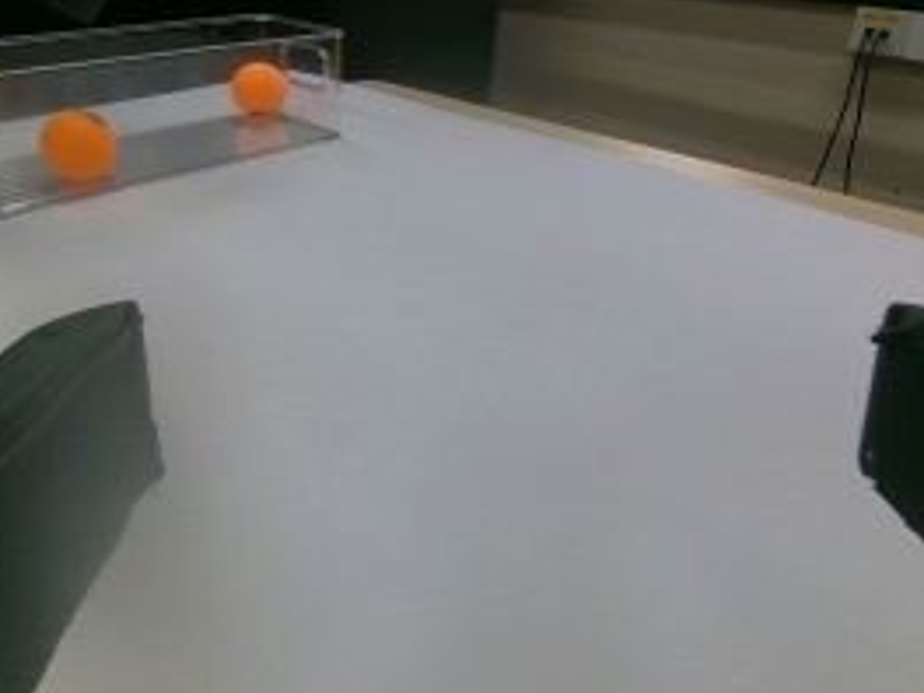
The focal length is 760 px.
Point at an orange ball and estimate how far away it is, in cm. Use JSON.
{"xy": [78, 141], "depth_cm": 40.2}
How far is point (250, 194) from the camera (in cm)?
43.1
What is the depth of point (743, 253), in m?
0.369
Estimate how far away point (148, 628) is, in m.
0.177
